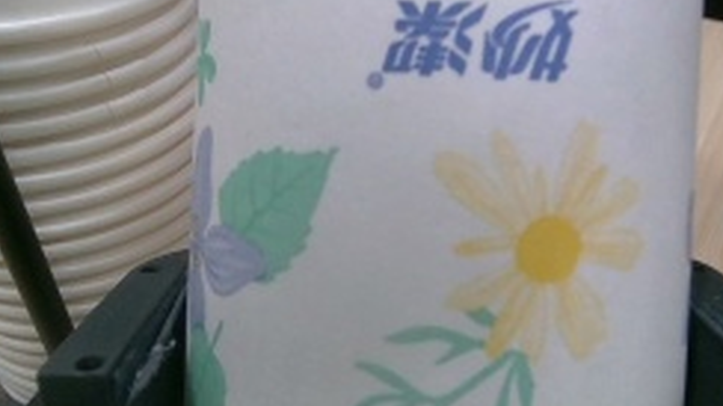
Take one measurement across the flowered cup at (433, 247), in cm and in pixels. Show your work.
Actual size ≈ 4.5 cm
Opposite edges: (199, 237), (688, 258)
Apparent size = sqrt((688 - 199)^2 + (258 - 237)^2) = 489 px
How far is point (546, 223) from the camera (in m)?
0.050
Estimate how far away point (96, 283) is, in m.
0.134
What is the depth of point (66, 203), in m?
0.121
